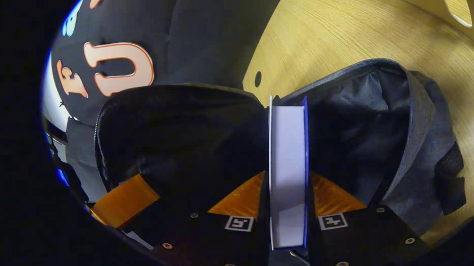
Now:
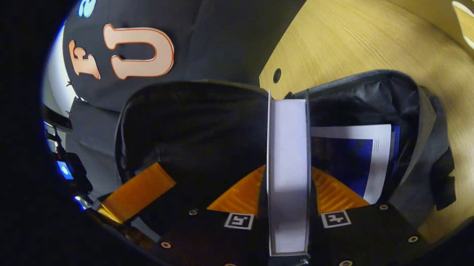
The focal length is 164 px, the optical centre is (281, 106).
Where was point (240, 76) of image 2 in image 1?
[222, 81]
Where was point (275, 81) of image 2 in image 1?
[257, 85]
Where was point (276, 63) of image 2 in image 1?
[256, 66]
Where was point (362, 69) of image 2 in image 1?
[341, 63]
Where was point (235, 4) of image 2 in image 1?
[207, 9]
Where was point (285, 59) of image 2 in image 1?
[264, 61]
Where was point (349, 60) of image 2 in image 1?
[324, 55]
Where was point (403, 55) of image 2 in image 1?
[384, 42]
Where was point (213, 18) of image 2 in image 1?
[186, 26]
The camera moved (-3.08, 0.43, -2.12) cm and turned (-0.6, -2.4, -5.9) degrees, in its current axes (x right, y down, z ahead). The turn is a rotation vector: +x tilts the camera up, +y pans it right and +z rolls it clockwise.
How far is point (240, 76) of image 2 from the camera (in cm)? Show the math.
Match in image 1: (222, 81)
Lens distortion: too large to triangulate
Depth ~ 70.4 cm
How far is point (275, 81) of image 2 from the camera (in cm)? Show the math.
Match in image 1: (257, 85)
Lens distortion: small
With the camera's turn undone = (257, 85) rotated by (0.6, 2.4, 5.9) degrees = (266, 81)
Disparity in x = 266 - 275 = -9 px, too small to triangulate
Depth ~ 55.7 cm
